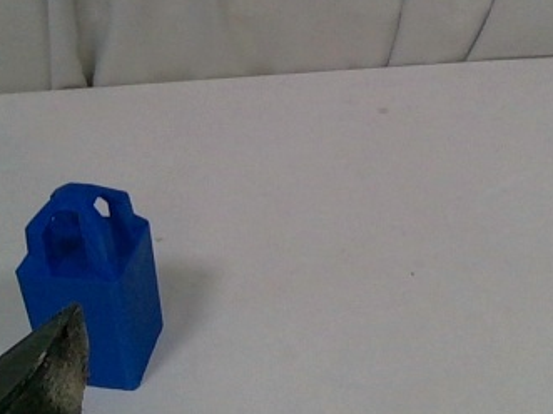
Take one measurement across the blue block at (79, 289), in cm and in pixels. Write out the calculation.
Actual size ≈ 5.9 cm
Edge pixels: (23, 296), (155, 280)
Size in the image = √((155 − 23)² + (296 − 280)²) = 133 px
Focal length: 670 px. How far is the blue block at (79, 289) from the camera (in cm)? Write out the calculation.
Depth = focal length × actual size / size in the image = 670 × 5.9 / 133 = 29.7 cm
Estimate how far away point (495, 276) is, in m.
0.385
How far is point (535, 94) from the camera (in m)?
0.607
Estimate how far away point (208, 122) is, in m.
0.552
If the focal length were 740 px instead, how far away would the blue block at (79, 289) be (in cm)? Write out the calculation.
Depth = focal length × actual size / size in the image = 740 × 5.9 / 133 = 32.8 cm
